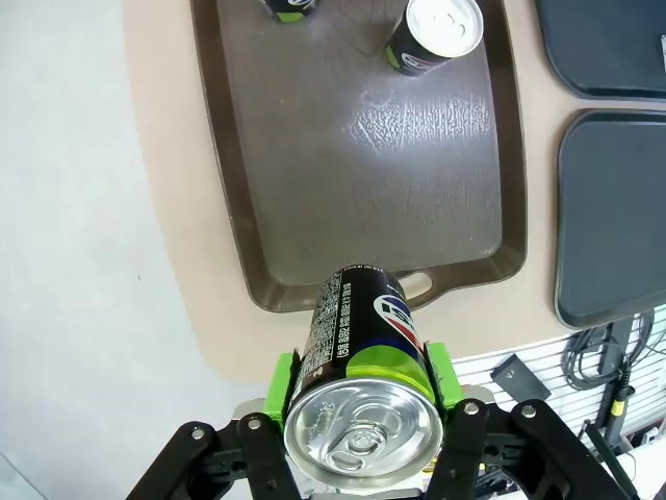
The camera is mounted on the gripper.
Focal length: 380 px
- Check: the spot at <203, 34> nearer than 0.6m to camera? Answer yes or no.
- yes
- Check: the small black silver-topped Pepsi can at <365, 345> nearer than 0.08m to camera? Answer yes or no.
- no
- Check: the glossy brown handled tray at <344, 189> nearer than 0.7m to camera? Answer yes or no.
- yes
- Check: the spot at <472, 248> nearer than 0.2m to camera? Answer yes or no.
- no
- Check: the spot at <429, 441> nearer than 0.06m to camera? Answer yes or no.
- no
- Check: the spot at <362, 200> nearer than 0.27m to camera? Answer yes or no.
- no
